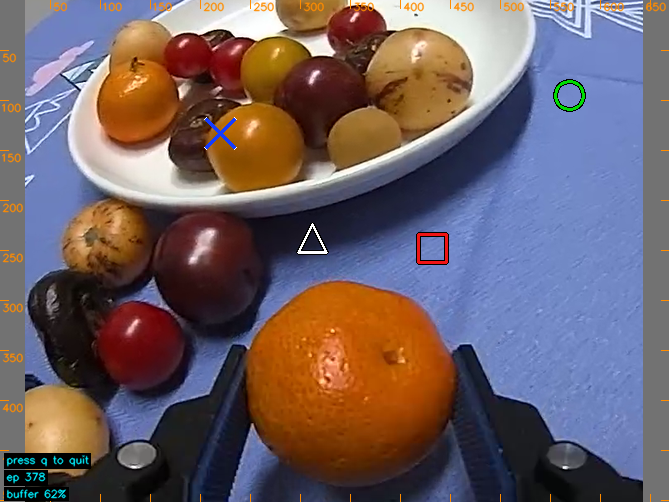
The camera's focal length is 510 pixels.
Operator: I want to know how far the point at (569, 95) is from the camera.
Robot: 228 mm.
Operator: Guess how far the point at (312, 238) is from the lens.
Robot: 204 mm.
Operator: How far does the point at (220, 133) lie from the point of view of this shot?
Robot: 194 mm.
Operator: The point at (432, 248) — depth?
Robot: 188 mm.
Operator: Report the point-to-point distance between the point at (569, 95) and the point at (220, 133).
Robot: 170 mm.
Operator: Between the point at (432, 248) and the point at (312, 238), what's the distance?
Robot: 48 mm.
